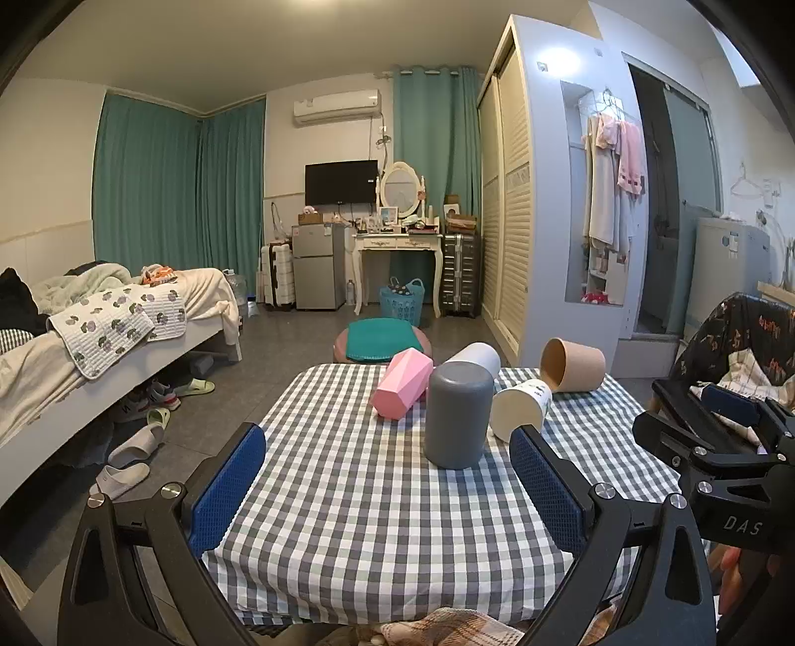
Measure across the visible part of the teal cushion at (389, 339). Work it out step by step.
Actual size ≈ 18.3 cm
Edges: (347, 339), (417, 339)
Size in the image = 417 - 347 = 70 px
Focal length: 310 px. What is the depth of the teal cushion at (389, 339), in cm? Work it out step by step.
Distance from the camera = focal length · actual size / size in the image = 310 · 18.3 / 70 = 81.0 cm
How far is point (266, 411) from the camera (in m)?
1.27
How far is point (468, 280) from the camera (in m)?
2.46
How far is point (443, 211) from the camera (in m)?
2.62
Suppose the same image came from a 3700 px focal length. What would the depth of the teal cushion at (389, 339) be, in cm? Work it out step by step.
Distance from the camera = focal length · actual size / size in the image = 3700 · 18.3 / 70 = 967.3 cm
